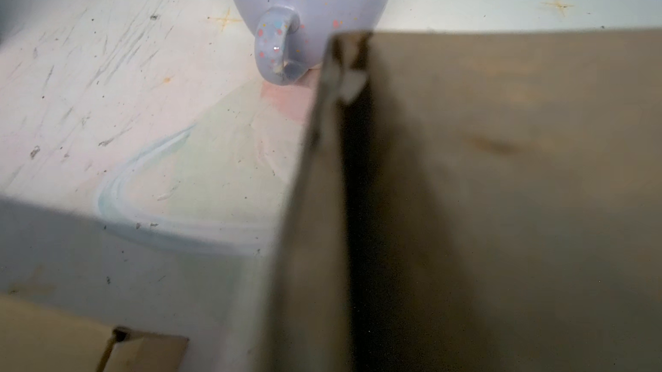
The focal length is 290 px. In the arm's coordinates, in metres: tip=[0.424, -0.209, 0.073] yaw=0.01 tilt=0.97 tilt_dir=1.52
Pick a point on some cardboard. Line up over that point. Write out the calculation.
Cardboard: at (10, 344)
Where the gripper would land: (323, 327)
Offset right in the picture ≈ -0.110 m
Offset up in the picture ≈ -0.004 m
Picture right, in the arm's axes = (cos(yaw), sin(yaw)) = (cos(0.01), sin(0.01)) = (1.000, 0.010)
Picture up, in the arm's axes = (-sin(yaw), cos(yaw)) = (-0.010, 1.000)
Move = offset right × picture right + offset up × picture up = -0.110 × (1.000, 0.010) + (-0.004) × (-0.010, 1.000) = (-0.110, -0.005) m
Goal = tip + move = (0.424, -0.209) + (-0.110, -0.005) = (0.314, -0.214) m
Distance to move = √((-0.110)² + (-0.005)²) = 0.110 m
Already lined up (within 0.02 m)? 0.110 ≥ 0.02, so no
